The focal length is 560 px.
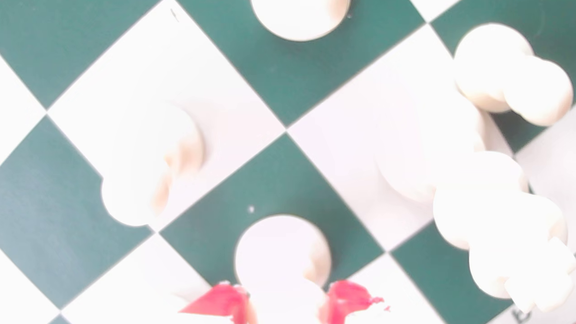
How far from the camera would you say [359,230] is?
0.402 ft

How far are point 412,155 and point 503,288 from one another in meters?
0.049

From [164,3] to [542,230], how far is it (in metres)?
0.080

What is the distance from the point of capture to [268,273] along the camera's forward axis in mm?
110

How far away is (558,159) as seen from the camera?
0.389 feet

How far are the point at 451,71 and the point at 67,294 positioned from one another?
4.07 inches

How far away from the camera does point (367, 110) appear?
11.4cm

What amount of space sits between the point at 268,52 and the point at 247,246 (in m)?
0.040

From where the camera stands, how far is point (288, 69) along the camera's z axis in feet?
0.362

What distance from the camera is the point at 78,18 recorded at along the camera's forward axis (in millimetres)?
105

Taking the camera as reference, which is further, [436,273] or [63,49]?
[436,273]

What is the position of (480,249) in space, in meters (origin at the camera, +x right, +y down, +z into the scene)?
(0.026, 0.012, 0.071)

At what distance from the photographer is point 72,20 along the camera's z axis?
0.344 ft

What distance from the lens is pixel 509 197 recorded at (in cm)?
7.3

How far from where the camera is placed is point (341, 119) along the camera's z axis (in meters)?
0.114

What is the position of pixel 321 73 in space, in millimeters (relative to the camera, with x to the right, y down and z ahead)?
(7, -18, 111)

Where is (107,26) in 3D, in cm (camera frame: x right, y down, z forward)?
(-3.6, -2.8, 10.6)

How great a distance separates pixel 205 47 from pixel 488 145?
0.064 meters

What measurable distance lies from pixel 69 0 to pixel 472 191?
3.35 inches
